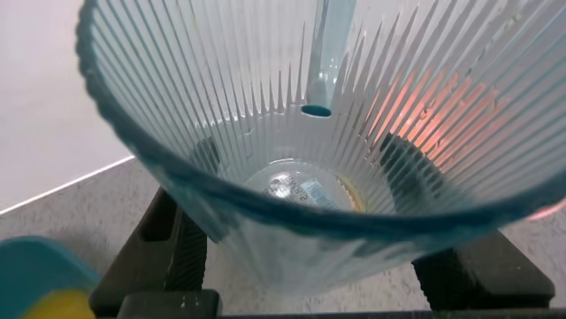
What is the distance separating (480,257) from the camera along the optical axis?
0.071 m

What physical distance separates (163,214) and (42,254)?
0.250 metres

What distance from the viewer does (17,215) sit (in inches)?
14.15

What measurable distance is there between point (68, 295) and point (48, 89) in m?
0.209

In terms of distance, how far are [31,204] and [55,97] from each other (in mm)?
166

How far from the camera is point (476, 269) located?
6.9cm

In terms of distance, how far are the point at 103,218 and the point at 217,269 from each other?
0.162m

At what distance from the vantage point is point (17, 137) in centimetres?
30.6

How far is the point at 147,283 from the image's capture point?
6.6 cm

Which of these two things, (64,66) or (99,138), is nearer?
(64,66)

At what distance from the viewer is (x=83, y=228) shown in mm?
341

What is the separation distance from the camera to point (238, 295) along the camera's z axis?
0.923ft

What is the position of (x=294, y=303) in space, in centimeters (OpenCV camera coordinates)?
(1.7, 13.8, 27.2)

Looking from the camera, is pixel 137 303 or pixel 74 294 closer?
pixel 137 303

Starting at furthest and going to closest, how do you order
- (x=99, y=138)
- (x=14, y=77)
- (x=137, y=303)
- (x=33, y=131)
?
(x=99, y=138) > (x=33, y=131) > (x=14, y=77) > (x=137, y=303)

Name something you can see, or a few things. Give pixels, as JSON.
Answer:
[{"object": "cup", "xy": [292, 204]}]

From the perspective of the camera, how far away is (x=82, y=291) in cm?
28.4

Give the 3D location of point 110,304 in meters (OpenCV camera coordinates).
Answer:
(-0.037, 0.032, 0.063)
